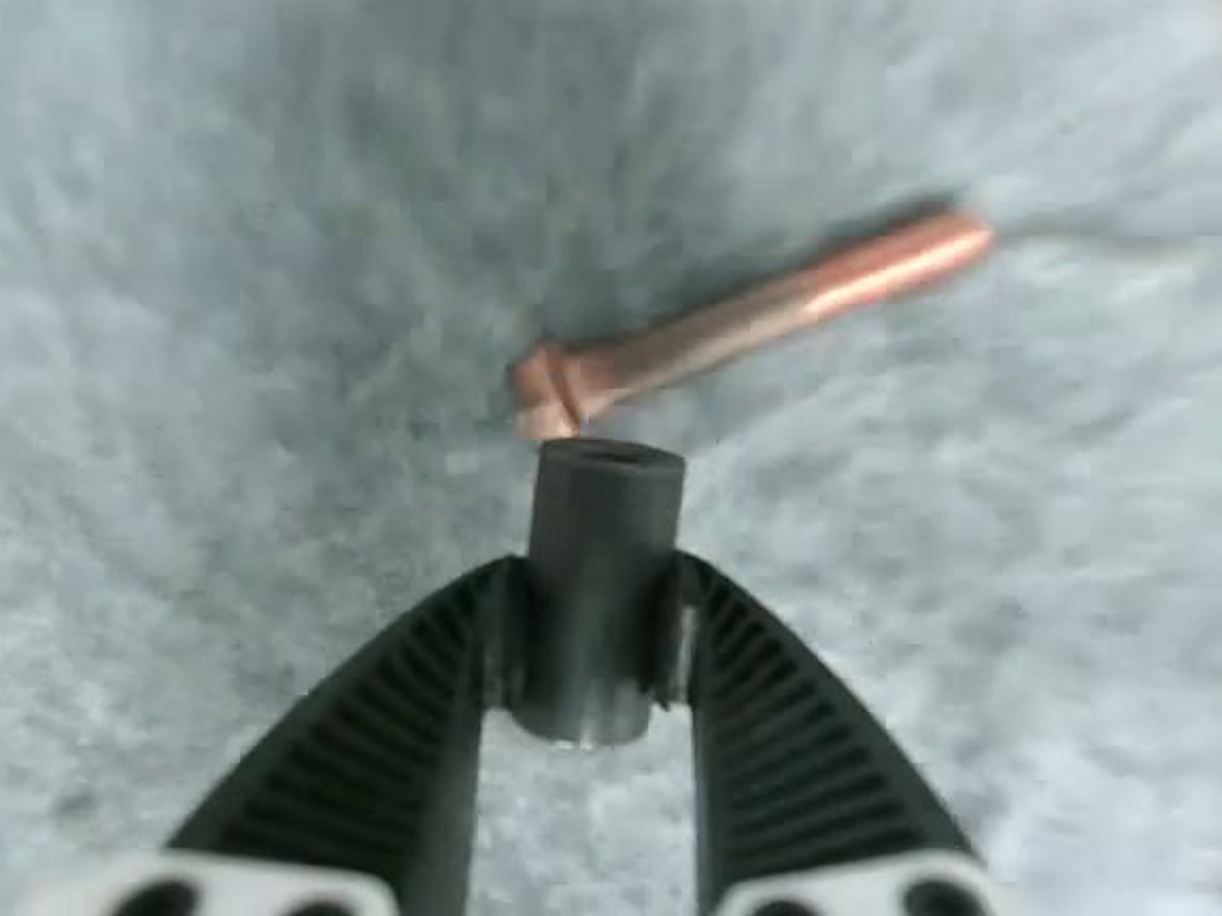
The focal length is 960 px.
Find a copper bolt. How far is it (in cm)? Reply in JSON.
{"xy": [753, 321], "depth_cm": 14.2}
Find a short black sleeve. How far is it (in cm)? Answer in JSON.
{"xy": [604, 526], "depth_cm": 11.8}
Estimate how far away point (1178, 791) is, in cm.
15.5
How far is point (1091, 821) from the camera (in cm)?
15.6
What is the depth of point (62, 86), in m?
0.150
